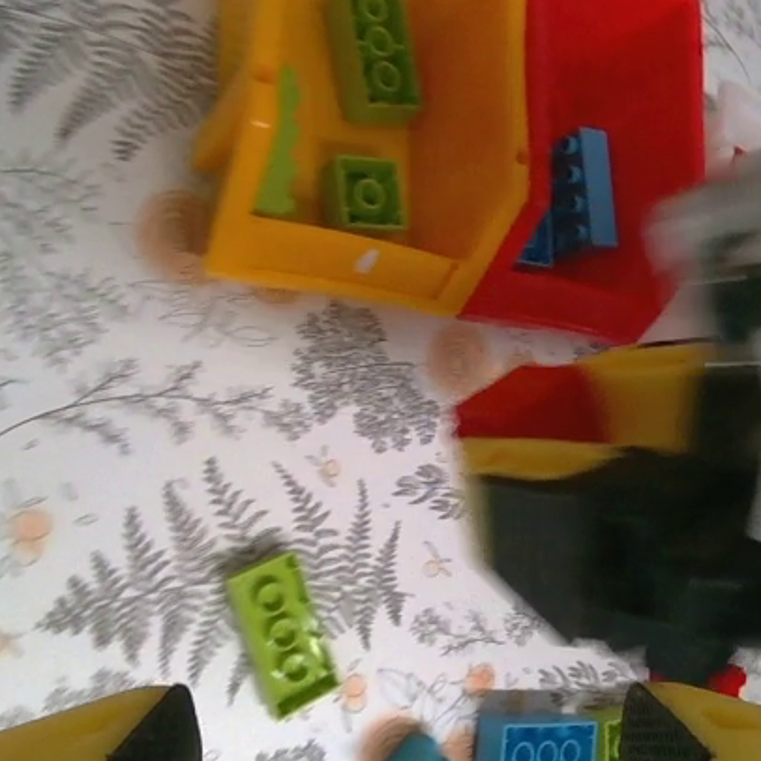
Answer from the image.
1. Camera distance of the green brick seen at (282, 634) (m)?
roughly 0.308 m
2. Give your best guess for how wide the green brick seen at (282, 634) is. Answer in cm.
roughly 3.3 cm
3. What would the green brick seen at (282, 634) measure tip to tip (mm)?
roughly 66 mm
